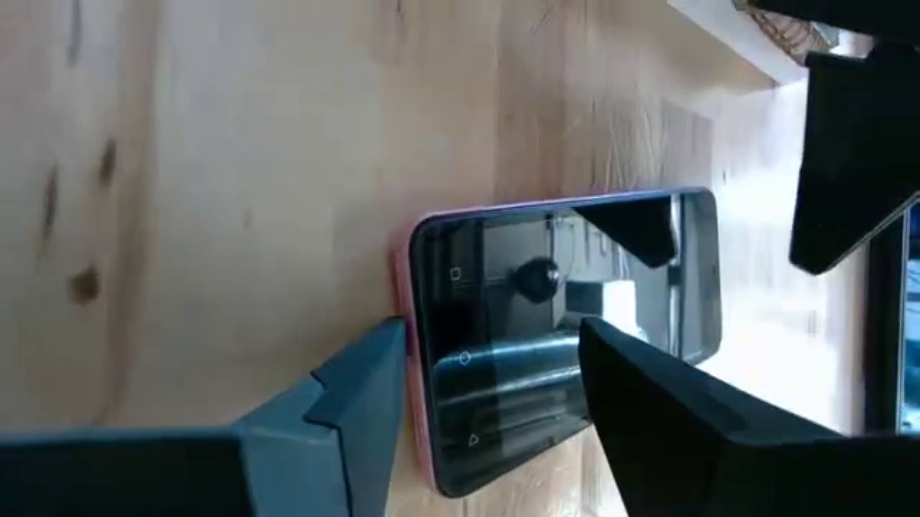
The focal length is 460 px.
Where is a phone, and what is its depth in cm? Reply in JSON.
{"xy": [509, 270], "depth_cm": 12.7}
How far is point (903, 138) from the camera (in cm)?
13.6
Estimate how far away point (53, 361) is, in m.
0.075
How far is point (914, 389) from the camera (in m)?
0.369
